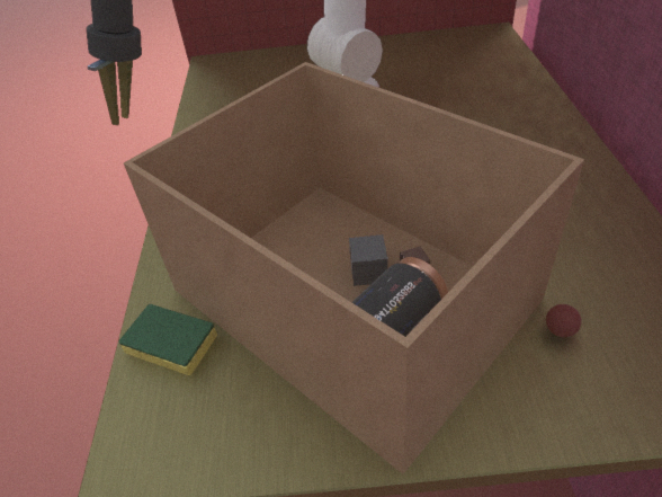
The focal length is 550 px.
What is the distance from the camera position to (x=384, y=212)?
0.828 meters

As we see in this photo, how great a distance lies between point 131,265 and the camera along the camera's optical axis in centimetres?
207.3

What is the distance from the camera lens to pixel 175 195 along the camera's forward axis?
56.8 centimetres

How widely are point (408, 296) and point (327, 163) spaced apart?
1.028 feet

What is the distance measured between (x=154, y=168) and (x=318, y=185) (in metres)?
0.320

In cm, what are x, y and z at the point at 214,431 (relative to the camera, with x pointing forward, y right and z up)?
(61.4, -13.1, -20.5)

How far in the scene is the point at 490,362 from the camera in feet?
2.103

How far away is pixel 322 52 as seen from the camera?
3.321ft

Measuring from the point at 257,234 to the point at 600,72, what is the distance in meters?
0.716

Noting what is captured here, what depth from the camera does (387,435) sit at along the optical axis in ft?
1.752

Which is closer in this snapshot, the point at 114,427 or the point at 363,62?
the point at 114,427

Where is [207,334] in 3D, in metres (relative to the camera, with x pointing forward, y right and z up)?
(0.684, -0.154, -0.107)

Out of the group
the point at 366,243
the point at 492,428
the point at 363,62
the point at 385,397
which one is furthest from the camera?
the point at 363,62

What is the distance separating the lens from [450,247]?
0.768m

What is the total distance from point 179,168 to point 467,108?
0.619 m

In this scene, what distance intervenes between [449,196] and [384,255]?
11.4cm

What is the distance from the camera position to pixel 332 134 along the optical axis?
0.807m

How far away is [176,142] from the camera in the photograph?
2.144 feet

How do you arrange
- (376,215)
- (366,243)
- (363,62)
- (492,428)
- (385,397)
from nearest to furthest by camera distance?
(385,397) < (492,428) < (366,243) < (376,215) < (363,62)

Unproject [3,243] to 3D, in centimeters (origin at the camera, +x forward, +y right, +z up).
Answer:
(222.0, -133.8, 1.9)

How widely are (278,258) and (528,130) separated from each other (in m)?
0.682

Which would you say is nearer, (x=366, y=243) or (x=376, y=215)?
(x=366, y=243)

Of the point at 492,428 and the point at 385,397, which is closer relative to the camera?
the point at 385,397
